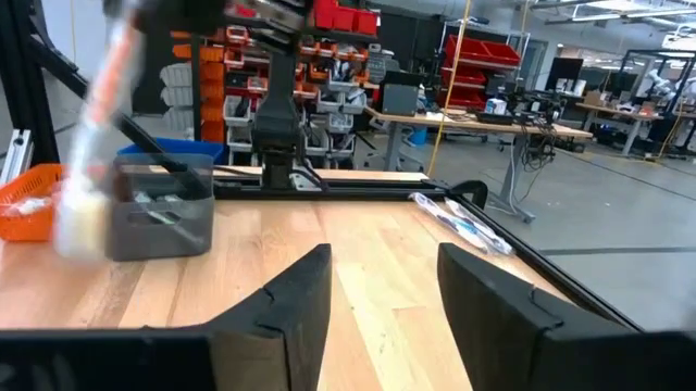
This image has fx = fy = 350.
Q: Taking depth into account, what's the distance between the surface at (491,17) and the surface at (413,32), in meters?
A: 1.45 meters
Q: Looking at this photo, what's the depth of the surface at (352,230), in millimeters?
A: 562 millimeters
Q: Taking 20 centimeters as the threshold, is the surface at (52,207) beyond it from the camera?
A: Yes
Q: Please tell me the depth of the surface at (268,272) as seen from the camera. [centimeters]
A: 44 centimeters
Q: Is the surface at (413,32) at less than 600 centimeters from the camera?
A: Yes
